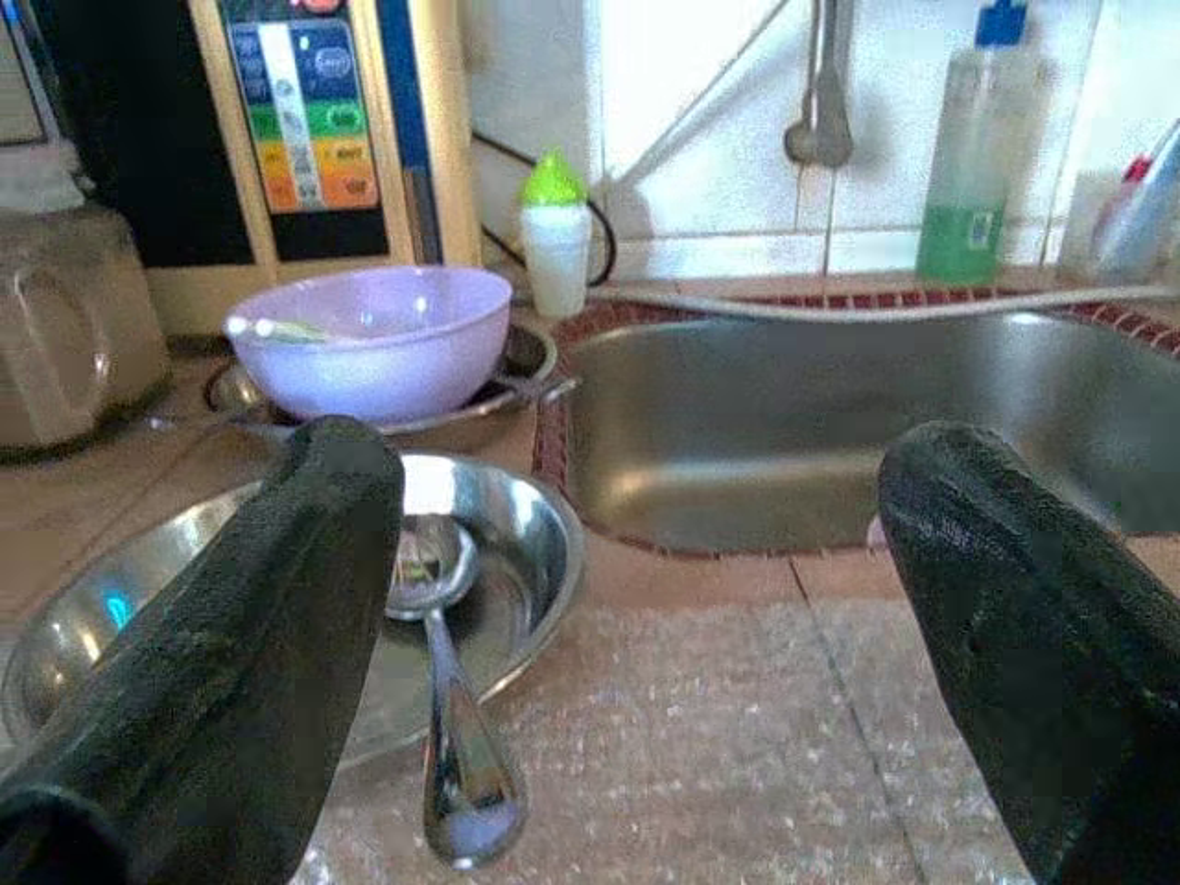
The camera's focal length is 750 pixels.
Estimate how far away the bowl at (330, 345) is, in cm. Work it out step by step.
True span ≈ 12.1 cm
Opposite edges: (233, 345), (502, 345)
Span in the image = 502 − 233 = 269 px
Depth = focal length × true span / span in the image = 750 × 12.1 / 269 = 33.7 cm
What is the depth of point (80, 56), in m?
0.41
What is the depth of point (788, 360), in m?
0.56
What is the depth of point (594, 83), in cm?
56.6
